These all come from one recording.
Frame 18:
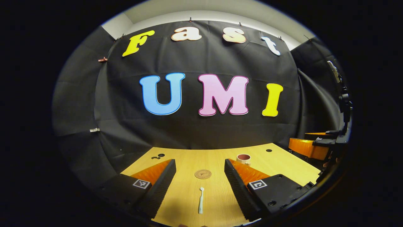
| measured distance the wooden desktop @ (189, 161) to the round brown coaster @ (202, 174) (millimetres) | 156 |
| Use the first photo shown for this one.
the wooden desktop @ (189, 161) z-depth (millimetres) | 579 |
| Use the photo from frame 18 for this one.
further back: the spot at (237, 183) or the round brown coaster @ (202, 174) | round brown coaster @ (202, 174) |
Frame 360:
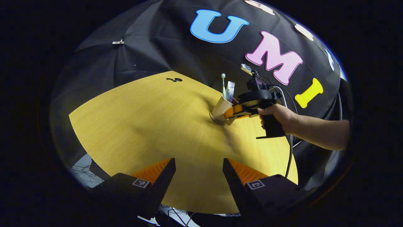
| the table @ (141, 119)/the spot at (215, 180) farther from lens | table @ (141, 119) |
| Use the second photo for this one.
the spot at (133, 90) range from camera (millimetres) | 337 |
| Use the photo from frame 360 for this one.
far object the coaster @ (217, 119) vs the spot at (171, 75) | spot at (171, 75) |
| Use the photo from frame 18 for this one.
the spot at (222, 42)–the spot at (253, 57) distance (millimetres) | 268 |
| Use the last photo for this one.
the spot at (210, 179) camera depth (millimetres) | 206 |
